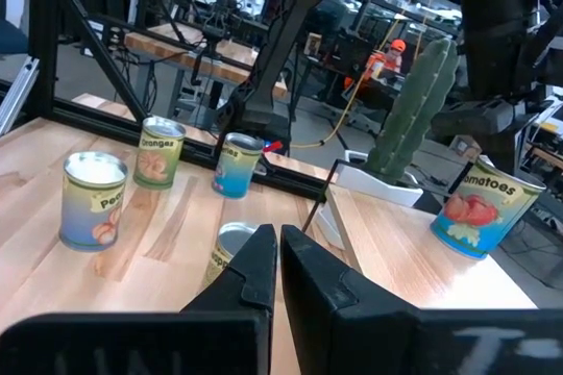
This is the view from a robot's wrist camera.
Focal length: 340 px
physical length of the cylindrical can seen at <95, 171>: 0.114 m.
